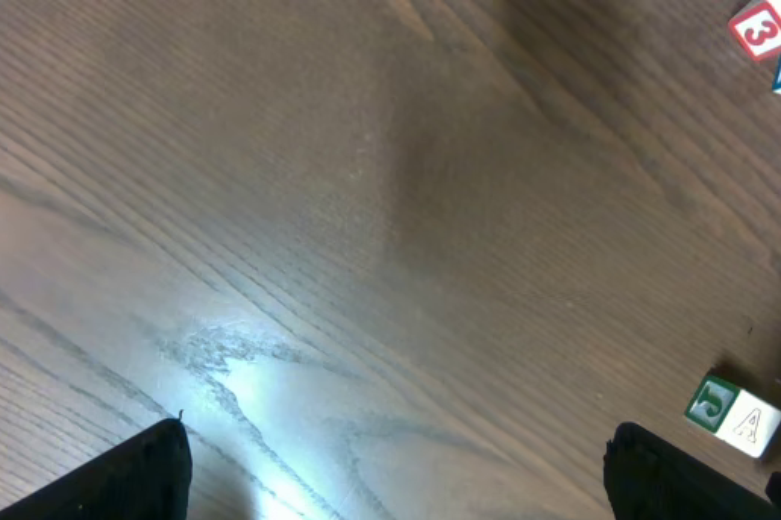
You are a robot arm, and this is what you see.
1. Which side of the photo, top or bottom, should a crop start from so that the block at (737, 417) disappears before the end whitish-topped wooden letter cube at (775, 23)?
bottom
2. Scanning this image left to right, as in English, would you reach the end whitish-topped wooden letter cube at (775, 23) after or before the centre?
after
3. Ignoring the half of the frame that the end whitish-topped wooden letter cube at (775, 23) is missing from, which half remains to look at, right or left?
right
